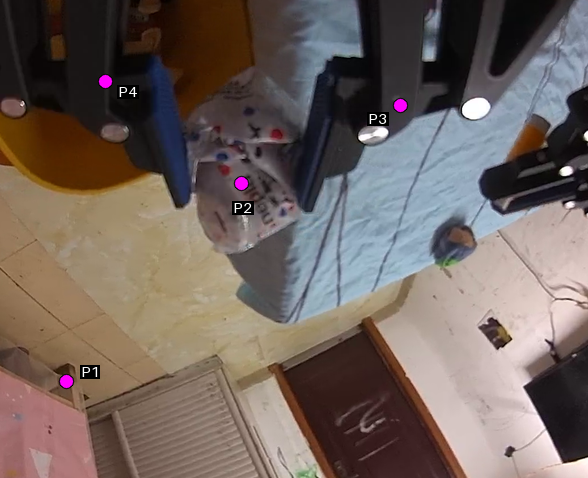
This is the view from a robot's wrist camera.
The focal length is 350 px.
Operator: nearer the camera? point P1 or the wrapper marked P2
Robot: the wrapper marked P2
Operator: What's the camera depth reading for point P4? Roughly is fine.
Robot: roughly 6 cm
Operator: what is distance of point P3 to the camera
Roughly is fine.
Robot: roughly 8 cm
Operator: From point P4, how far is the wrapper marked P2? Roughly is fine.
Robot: roughly 6 cm
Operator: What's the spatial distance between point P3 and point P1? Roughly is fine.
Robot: roughly 177 cm
